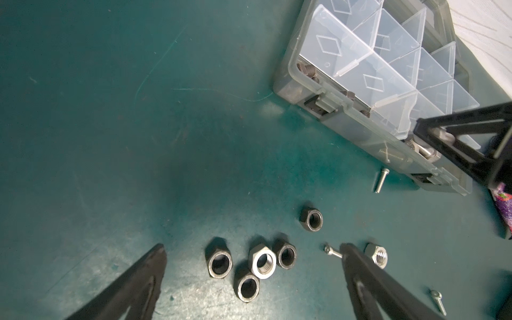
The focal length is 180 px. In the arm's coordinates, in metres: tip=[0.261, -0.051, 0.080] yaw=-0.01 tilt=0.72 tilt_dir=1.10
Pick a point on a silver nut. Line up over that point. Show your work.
Silver nut: at (376, 254)
Where the gripper would land: (220, 229)
Error right in the picture ≈ 0.186 m
Error up in the picture ≈ -0.041 m
Picture right, in the arm's axes = (cos(yaw), sin(yaw)) = (cos(-0.01), sin(-0.01)) = (1.000, -0.010)
Picture up, in the arm's axes = (-sin(yaw), cos(yaw)) = (0.010, 1.000)
Move = error right · picture right + error up · picture up = 0.186 · (1.000, -0.010) + (-0.041) · (0.010, 1.000) = (0.186, -0.043) m
New position = tip + move = (0.261, -0.051) + (0.186, -0.043) = (0.447, -0.094) m
Length of the move = √(0.186² + (-0.043)²) = 0.191 m
Lined up before the move (within 0.02 m)? 0.191 ≥ 0.02, so no
